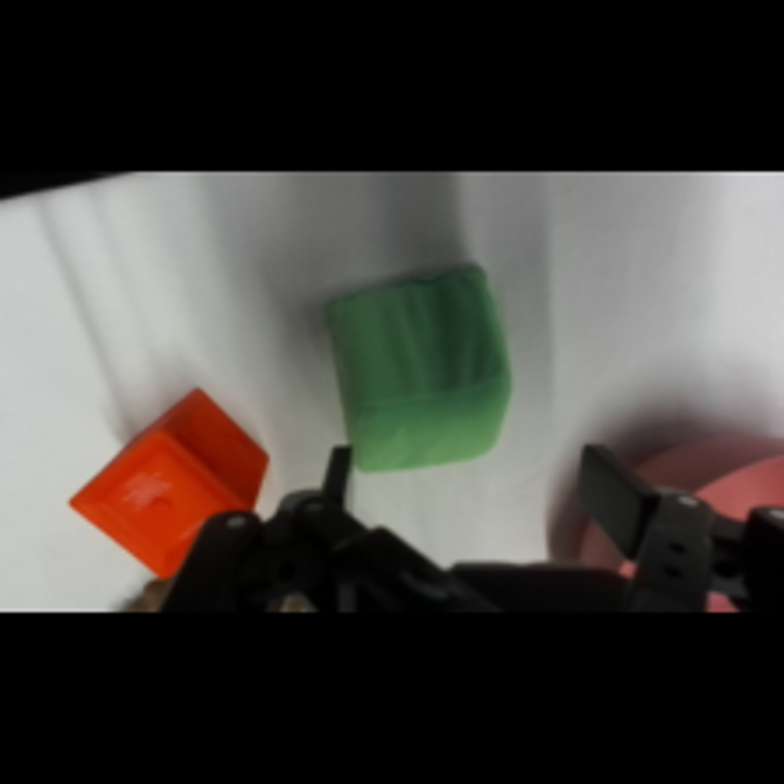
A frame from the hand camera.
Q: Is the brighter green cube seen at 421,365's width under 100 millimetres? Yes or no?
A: Yes
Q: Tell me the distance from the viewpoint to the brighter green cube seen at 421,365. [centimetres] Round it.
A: 19
